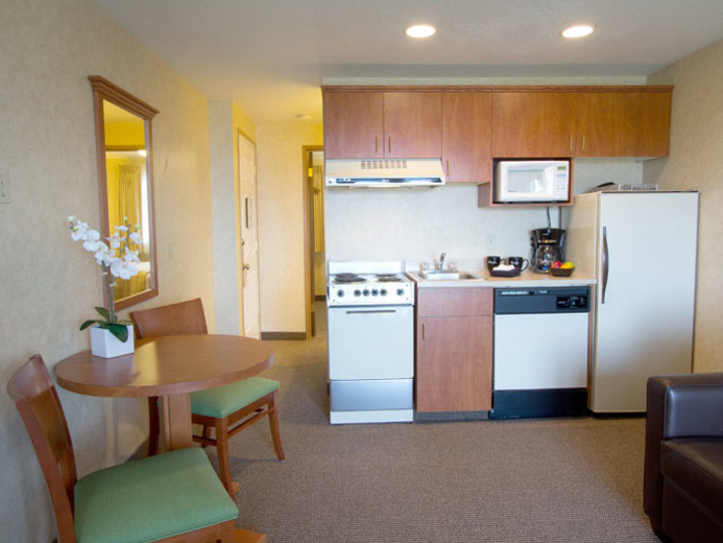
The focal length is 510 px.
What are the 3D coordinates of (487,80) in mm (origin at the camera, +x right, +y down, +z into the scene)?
(952, -1434, 3845)

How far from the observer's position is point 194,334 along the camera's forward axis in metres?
2.83

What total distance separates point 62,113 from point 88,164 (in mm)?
277

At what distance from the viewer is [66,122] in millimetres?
2246

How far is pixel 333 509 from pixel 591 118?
3018 millimetres

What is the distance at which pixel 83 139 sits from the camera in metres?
2.40

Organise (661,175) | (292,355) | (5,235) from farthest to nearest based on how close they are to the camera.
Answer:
(292,355), (661,175), (5,235)

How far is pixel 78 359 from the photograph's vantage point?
2.12m

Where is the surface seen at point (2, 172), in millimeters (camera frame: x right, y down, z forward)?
(-1255, -345, 1820)

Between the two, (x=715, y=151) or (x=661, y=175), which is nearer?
(x=715, y=151)

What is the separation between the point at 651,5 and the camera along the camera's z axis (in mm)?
2558

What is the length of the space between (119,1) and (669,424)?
122 inches

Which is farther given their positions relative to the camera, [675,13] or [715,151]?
[715,151]

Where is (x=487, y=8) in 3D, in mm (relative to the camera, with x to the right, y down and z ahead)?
(643, -1335, 2599)

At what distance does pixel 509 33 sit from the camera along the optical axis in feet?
9.70

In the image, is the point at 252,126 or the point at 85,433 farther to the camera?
the point at 252,126

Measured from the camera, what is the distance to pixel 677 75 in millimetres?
3493

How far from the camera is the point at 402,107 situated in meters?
3.52

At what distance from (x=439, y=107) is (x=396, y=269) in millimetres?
1208

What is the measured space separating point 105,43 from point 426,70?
2045 millimetres

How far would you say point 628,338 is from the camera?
333 centimetres

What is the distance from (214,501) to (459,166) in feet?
8.85

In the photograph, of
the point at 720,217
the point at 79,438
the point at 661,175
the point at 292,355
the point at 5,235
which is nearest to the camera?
the point at 5,235
